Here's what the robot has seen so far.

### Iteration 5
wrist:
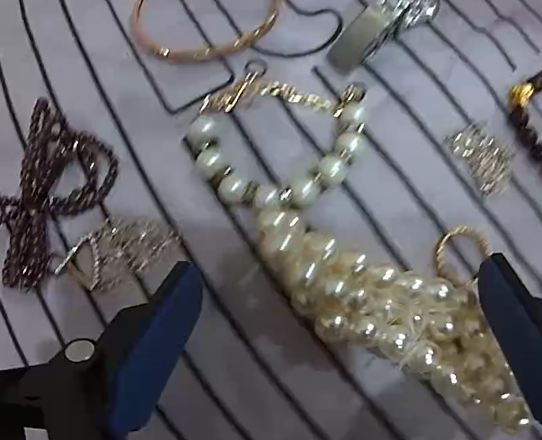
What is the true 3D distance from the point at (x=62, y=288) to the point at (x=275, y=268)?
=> 7.2 centimetres.
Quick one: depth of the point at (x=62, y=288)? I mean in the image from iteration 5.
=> 12.8 centimetres.
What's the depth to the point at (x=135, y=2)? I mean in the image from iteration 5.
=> 15.1 centimetres.

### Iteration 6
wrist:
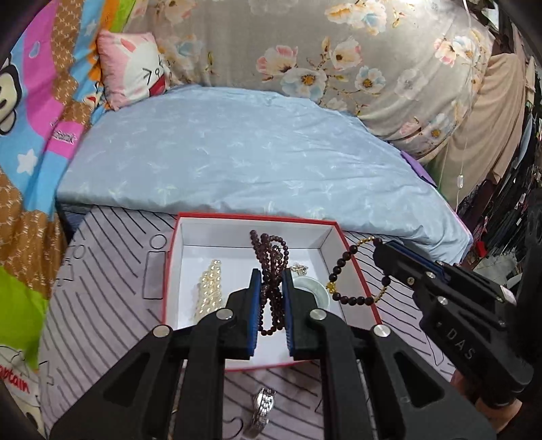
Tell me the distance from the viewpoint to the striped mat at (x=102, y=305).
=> 17.8 centimetres.
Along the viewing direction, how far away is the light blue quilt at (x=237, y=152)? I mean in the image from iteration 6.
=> 44.1 centimetres.
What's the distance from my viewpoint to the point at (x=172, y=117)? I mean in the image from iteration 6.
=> 51.9 centimetres.

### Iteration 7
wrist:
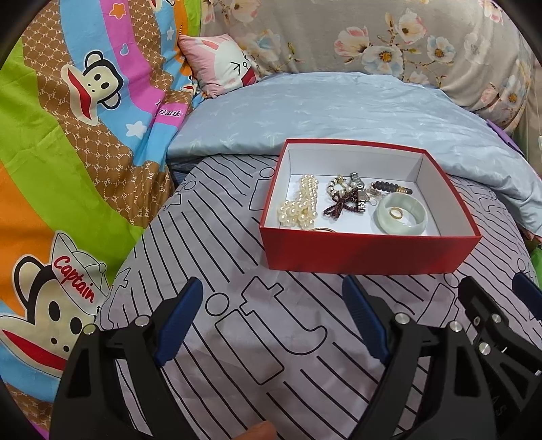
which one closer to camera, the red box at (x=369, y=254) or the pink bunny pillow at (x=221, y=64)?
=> The red box.
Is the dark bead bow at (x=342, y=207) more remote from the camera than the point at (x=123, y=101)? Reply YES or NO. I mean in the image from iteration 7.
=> NO.
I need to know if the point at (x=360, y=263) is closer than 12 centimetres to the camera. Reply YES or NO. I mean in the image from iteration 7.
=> NO.
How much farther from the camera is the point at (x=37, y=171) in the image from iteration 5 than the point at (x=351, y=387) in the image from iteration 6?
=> 9.1 centimetres.
